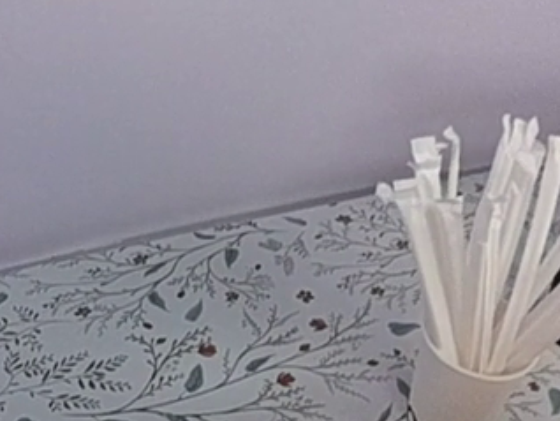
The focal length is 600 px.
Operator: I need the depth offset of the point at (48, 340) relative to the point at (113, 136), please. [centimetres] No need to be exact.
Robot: -9 centimetres
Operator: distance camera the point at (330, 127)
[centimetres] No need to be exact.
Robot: 70 centimetres
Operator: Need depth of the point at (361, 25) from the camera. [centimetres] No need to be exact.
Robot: 65 centimetres
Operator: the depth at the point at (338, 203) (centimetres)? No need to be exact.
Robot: 72 centimetres
